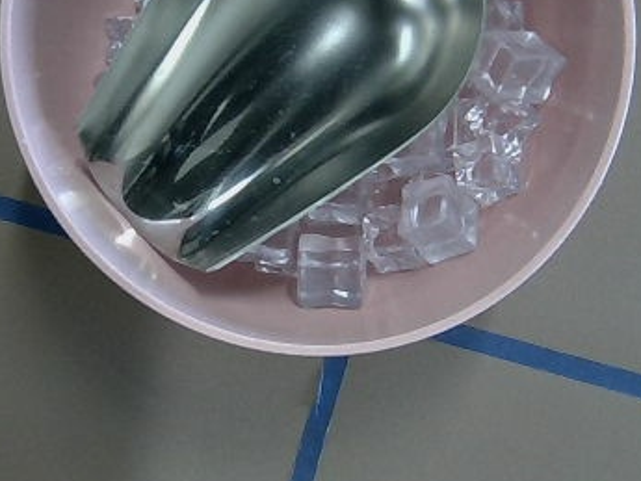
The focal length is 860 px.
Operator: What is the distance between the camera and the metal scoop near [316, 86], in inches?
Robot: Maybe 11.5 in.
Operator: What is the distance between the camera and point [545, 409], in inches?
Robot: Maybe 14.8 in.
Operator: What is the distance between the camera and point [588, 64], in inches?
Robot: Maybe 12.0 in.
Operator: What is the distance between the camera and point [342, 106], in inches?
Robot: Maybe 11.5 in.
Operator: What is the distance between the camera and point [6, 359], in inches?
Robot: Maybe 14.0 in.
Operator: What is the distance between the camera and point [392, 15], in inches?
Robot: Maybe 11.5 in.
